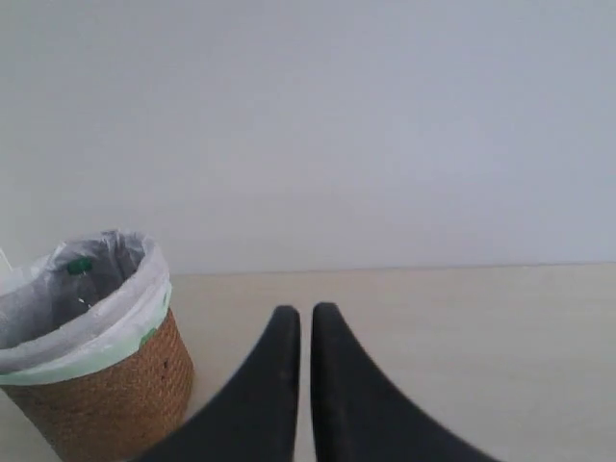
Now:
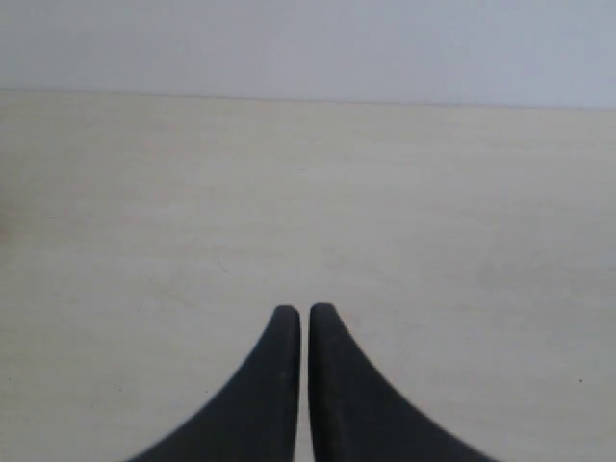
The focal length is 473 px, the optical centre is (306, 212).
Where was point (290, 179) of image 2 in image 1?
[387, 354]
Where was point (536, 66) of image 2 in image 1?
[574, 240]
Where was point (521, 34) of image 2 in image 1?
[554, 220]
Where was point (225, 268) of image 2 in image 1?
hidden
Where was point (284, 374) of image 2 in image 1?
on the gripper
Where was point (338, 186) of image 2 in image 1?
[422, 359]
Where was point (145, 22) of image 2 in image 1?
[280, 238]
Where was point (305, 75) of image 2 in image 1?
[393, 259]
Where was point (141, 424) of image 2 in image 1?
out of view
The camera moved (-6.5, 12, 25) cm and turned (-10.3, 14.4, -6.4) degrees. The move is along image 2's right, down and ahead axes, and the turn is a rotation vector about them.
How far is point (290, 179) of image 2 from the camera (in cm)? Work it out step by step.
In image 1: (387, 354)
Lens distortion: small
With the camera's turn undone = (387, 354) rotated by (10.3, -14.4, 6.4) degrees = (255, 265)
Parallax in y = 265 - 179 = 86 px
Pixels from centre = 265 - 212 = 53 px
Depth = (focal length * move down - pixels from centre * move ahead) / parallax = (473 * 12 - 53 * 25) / 86 = (5676 - 1325) / 86 = 4351 / 86 = 50.6 cm
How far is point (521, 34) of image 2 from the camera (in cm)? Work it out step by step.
In image 1: (554, 220)
Lens distortion: small
With the camera's turn undone = (554, 220) rotated by (10.3, -14.4, 6.4) degrees = (421, 156)
Parallax in y = 156 - 34 = 122 px
Pixels from centre = 156 - 212 = -56 px
Depth = (focal length * move down - pixels from centre * move ahead) / parallax = (473 * 12 - (-56) * 25) / 122 = (5676 - (-1400)) / 122 = 7076 / 122 = 58.0 cm
